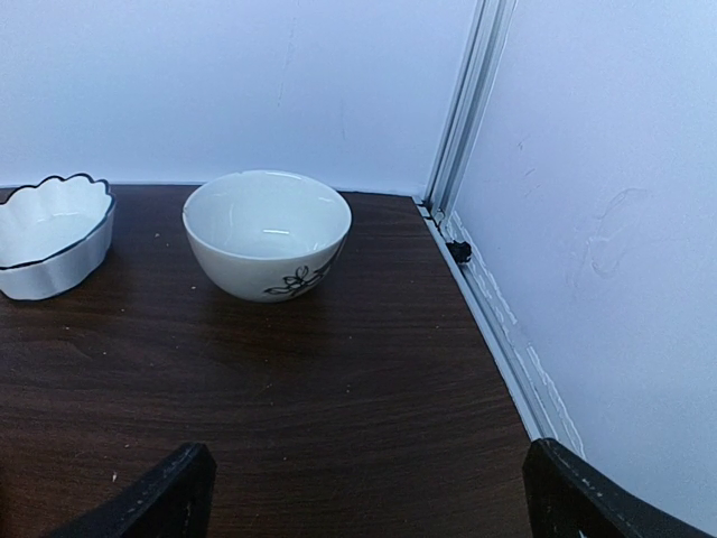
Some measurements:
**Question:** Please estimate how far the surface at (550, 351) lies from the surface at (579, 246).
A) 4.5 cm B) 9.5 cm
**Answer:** B

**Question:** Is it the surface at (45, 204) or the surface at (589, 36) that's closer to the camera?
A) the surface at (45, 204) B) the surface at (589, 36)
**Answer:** B

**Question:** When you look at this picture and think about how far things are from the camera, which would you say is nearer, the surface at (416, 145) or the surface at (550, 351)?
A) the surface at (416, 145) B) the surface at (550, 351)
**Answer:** B

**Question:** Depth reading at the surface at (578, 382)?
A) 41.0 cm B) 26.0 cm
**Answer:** B

